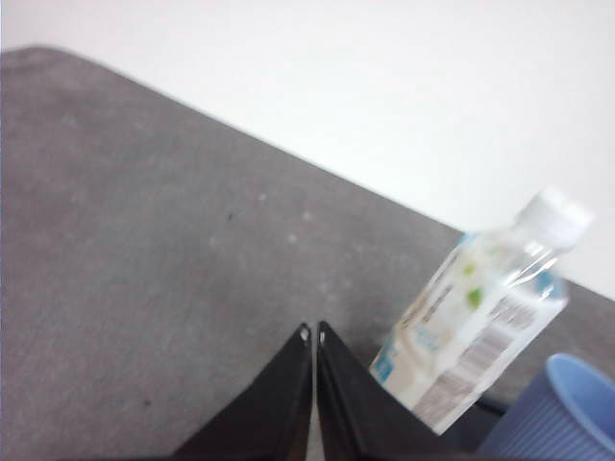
Determine the displacement, expressed in the gripper frame, that brings the fingertips to the blue cup at (x=557, y=408). Give it in millimeters. Digits only. Count left and down and forward as positive. (-152, 131, 115)
How should I move, left or right, to get my gripper in line with the pale bottle at (x=480, y=307)? right
How far must I push the gripper forward so the fingertips line up with the pale bottle at (x=480, y=307), in millimeters? Digits only. 97
